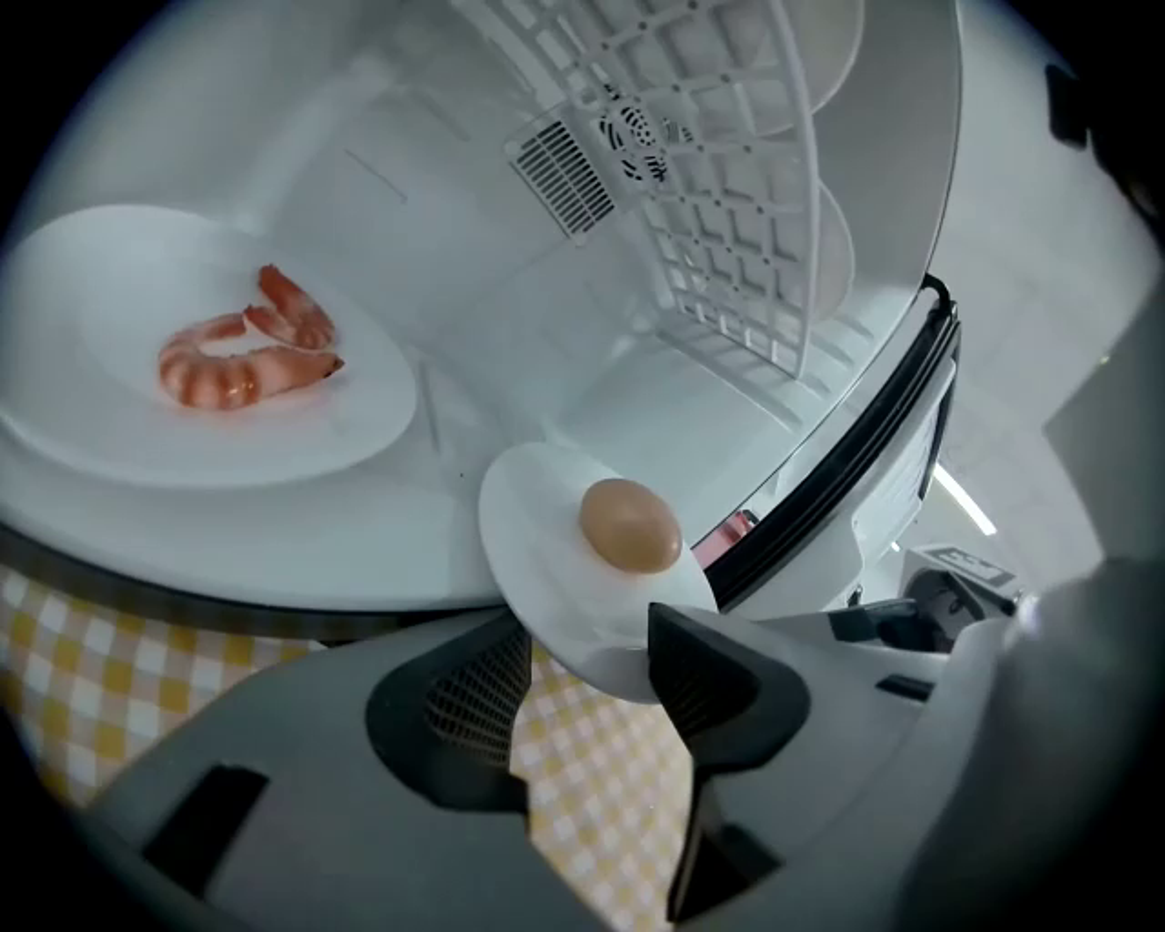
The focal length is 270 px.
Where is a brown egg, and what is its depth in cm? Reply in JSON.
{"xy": [628, 523], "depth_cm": 11.6}
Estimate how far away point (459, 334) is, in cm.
19.6
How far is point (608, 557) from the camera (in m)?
0.114
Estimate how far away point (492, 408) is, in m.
0.229
